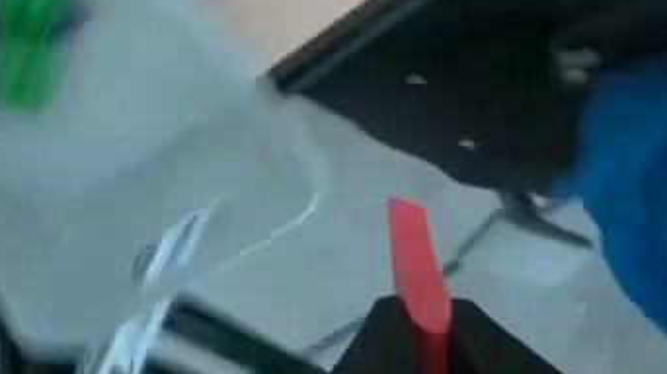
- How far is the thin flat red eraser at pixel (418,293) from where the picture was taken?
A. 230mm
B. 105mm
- B. 105mm
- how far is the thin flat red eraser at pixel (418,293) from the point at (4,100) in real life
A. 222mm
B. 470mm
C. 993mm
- A. 222mm
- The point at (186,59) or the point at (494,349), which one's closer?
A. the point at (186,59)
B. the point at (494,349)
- B. the point at (494,349)
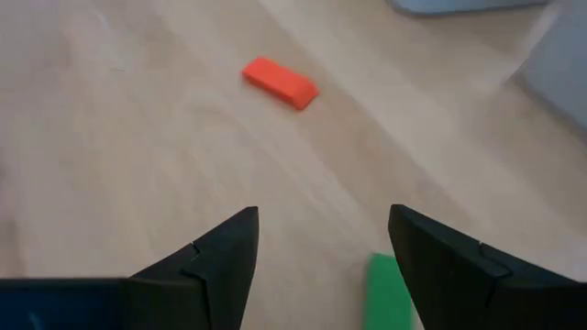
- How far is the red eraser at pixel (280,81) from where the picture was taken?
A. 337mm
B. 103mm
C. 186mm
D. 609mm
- C. 186mm
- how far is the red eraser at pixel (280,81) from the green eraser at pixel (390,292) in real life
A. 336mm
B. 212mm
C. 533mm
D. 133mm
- D. 133mm
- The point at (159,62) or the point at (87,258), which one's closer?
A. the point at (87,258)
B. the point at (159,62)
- A. the point at (87,258)
